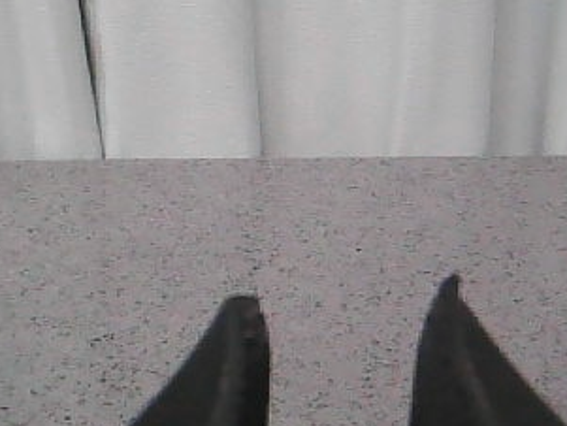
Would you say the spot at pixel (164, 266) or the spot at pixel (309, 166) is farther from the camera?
the spot at pixel (309, 166)
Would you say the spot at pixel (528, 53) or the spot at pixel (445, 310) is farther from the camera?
the spot at pixel (528, 53)
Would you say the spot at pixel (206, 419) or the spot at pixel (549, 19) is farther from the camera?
the spot at pixel (549, 19)
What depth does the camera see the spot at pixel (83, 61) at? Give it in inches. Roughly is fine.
approx. 24 in
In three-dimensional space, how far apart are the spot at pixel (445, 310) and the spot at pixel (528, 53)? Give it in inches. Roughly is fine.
approx. 22 in
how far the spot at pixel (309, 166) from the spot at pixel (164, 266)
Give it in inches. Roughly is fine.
approx. 5 in
